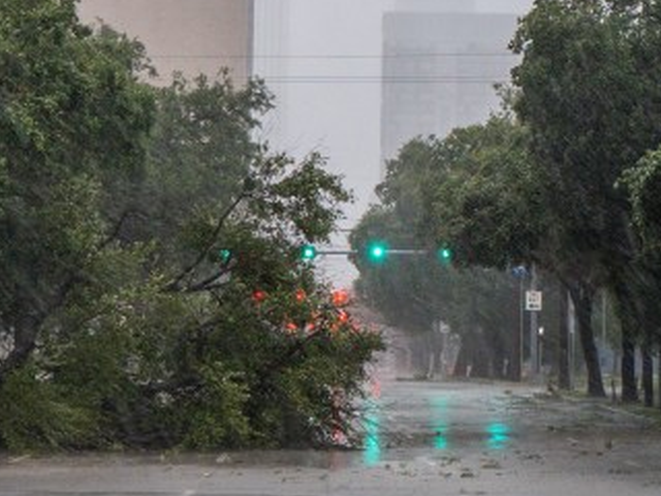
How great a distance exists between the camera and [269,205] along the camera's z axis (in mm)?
36228

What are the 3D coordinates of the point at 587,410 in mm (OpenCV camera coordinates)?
(7711, 4853, 58778)

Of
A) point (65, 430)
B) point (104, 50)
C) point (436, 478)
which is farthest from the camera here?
point (104, 50)

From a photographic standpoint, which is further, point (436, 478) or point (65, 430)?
point (65, 430)

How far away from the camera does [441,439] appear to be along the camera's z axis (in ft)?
128

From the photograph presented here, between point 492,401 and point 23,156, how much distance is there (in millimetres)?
31128

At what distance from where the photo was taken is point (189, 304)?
3453cm

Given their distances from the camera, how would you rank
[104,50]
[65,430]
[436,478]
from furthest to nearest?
[104,50], [65,430], [436,478]

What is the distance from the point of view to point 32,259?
40.2 metres

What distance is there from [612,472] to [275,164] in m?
10.1

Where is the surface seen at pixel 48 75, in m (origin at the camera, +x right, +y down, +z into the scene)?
(-5.38, -3.30, 37.30)

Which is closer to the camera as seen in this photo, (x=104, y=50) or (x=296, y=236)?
(x=296, y=236)

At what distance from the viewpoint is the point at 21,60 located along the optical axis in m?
36.4

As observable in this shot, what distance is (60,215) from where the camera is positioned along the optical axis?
126 feet

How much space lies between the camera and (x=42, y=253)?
129ft

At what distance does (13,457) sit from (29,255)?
881 centimetres

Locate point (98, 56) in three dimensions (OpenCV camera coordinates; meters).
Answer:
(-4.93, -4.06, 41.46)

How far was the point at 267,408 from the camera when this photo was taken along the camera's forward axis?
34.9 m

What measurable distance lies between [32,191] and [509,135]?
27.3 meters

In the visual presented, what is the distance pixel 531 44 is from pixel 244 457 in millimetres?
16504

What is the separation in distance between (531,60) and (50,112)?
12768 mm

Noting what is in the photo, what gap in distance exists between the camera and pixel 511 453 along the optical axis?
112 feet

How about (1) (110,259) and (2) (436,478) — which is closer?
(2) (436,478)
